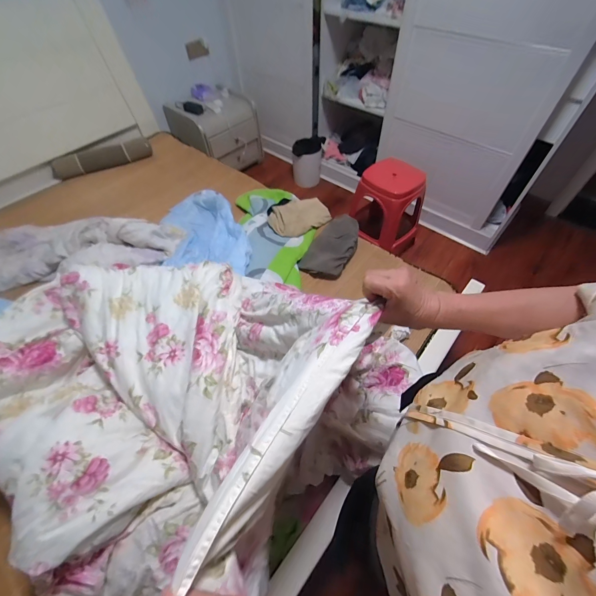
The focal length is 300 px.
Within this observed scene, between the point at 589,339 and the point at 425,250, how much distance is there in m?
1.603

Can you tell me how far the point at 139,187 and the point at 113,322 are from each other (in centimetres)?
110.6

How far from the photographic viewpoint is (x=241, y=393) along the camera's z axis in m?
0.675

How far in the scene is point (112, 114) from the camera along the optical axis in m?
1.649

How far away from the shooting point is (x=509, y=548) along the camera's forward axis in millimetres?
198

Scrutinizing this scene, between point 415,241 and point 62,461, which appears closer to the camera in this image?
point 62,461

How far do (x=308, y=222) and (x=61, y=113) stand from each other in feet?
4.679

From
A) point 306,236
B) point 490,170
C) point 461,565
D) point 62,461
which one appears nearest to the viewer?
point 461,565

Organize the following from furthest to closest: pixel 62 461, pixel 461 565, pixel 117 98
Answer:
pixel 117 98 > pixel 62 461 > pixel 461 565

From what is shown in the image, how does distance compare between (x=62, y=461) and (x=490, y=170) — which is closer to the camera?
(x=62, y=461)

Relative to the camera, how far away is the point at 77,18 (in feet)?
4.430

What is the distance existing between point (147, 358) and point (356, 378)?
566 mm

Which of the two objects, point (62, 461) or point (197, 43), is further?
point (197, 43)

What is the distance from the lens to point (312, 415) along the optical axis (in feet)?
1.073

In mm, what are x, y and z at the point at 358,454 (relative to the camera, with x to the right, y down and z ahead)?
(133, 347, 657)

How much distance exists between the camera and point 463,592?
202 millimetres

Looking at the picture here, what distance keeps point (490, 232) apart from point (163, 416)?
1858 mm

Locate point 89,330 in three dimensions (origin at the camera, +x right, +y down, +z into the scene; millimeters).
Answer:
(-538, 85, 769)

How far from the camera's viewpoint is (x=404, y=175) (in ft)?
5.092

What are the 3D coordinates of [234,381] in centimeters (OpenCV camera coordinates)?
(-14.7, 19.2, 68.6)

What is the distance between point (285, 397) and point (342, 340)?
0.100 m

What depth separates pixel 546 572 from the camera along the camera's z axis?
7.22 inches

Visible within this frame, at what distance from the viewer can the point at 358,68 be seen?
5.897 feet
